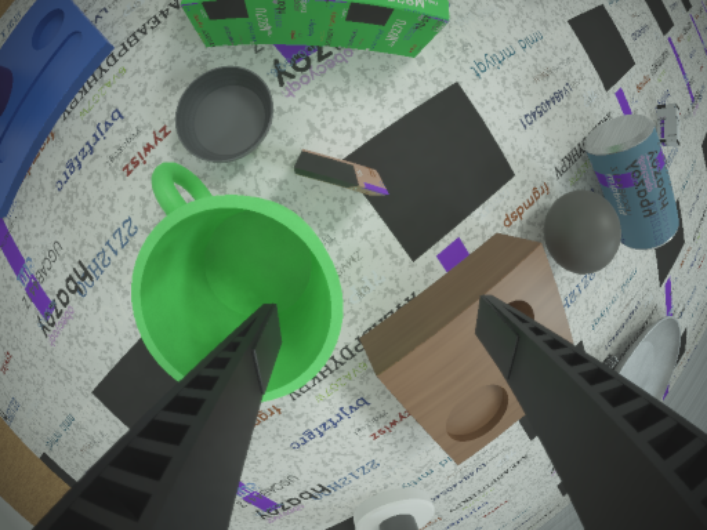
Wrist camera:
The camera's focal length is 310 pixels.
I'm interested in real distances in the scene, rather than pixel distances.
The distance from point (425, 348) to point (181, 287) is 141 mm.
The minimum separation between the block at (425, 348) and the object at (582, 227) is 24 mm.
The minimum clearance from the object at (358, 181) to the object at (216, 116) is 23 mm.
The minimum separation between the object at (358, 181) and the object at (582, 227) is 134 mm.
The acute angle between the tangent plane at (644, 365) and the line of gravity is 90°.
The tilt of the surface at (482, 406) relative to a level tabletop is 0°.
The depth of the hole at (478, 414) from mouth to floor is 8 mm.
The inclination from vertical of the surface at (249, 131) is 90°.
